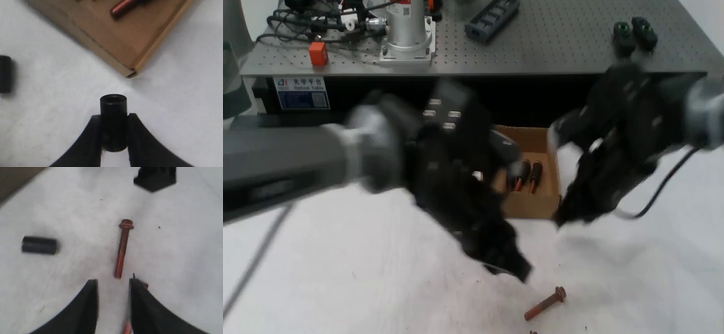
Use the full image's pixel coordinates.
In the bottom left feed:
The camera is separated from the loose sleeve @ (39,245) by 0.190 m.
The true width of the loose sleeve @ (39,245) is 0.018 m.
